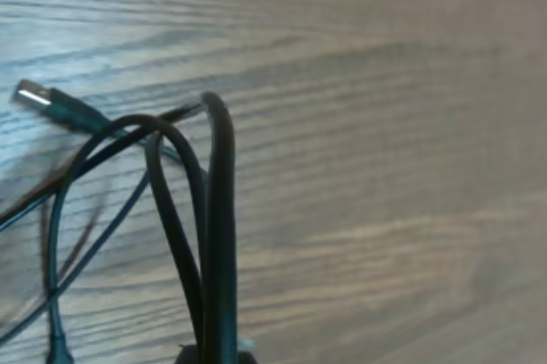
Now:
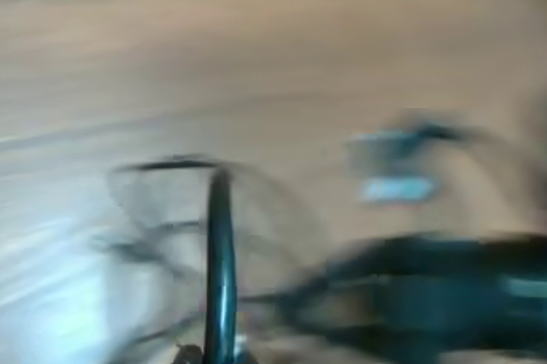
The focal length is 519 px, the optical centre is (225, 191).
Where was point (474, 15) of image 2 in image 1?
out of view
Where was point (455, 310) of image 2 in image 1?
out of view
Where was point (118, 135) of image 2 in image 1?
out of view
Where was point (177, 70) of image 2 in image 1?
out of view
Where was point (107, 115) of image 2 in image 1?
out of view
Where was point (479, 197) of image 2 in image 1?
out of view
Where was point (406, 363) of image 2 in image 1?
moved
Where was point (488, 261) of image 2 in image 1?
out of view
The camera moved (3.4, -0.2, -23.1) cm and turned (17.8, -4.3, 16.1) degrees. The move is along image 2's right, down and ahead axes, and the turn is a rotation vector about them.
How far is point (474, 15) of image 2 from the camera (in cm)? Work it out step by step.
In image 1: out of view, so can't triangulate
Depth ≈ 82.1 cm
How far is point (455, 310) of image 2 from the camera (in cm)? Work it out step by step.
In image 1: out of view, so can't triangulate
Depth ≈ 23.9 cm
